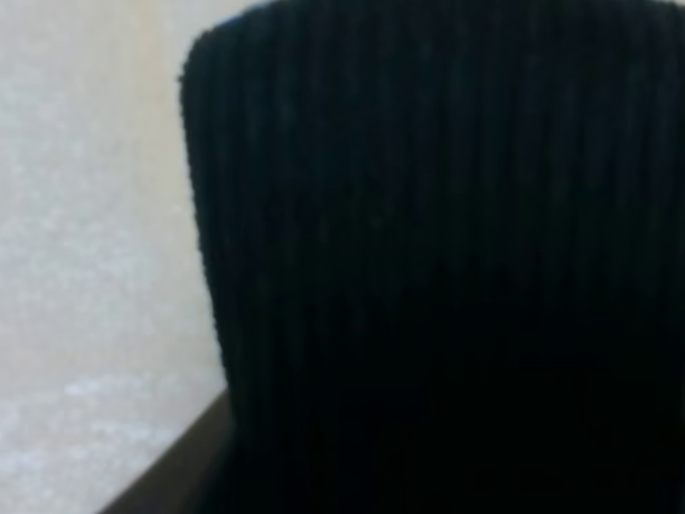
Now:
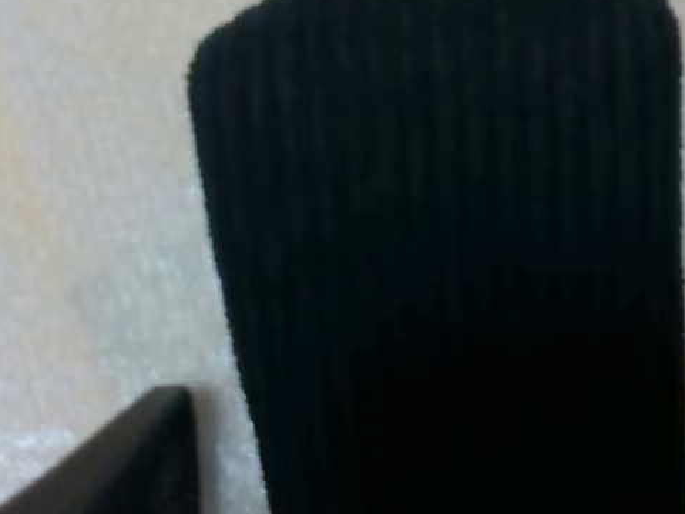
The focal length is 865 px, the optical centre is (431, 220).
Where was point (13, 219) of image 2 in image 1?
[171, 230]
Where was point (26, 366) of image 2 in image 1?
[158, 364]
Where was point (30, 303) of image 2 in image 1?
[172, 308]
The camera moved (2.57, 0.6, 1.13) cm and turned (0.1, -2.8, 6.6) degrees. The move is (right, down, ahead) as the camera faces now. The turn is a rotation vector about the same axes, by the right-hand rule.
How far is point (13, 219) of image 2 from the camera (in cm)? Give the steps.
Match in image 1: (171, 230)
Lens distortion: small
With the camera's turn undone = (171, 230) rotated by (-0.1, 2.8, -6.6) degrees = (219, 258)
Disparity in x = 219 - 13 = 206 px
Pixels from centre = 219 - 431 = -212 px
Depth = (focal length · move right - pixels from centre · move ahead) / disparity = (865 · 2.57 - (-212) · 1.13) / 206 = (2223.05 - (-239.56)) / 206 = 2462.61 / 206 = 12.0 cm
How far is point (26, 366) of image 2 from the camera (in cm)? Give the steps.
Match in image 1: (158, 364)
Lens distortion: small
With the camera's turn undone = (158, 364) rotated by (-0.1, 2.8, -6.6) degrees = (222, 391)
Disparity in x = 222 - 26 = 196 px
Pixels from centre = 222 - 431 = -209 px
Depth = (focal length · move right - pixels from centre · move ahead) / disparity = (865 · 2.57 - (-209) · 1.13) / 196 = (2223.05 - (-236.17)) / 196 = 2459.22 / 196 = 12.5 cm
